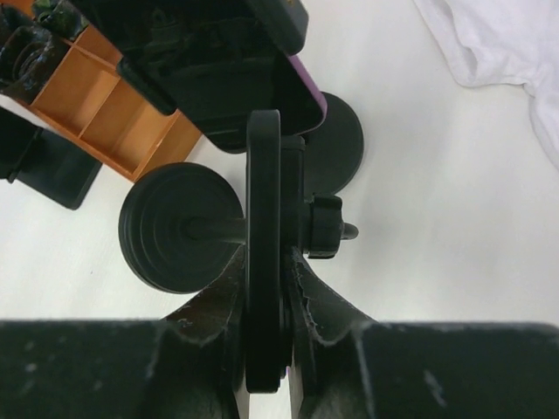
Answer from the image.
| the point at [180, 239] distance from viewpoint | 30.6 cm. |
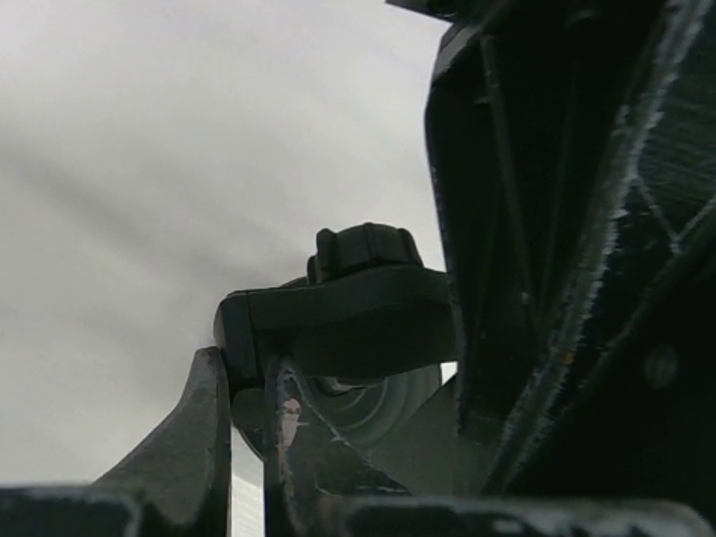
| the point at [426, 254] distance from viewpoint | 43.9 cm. |
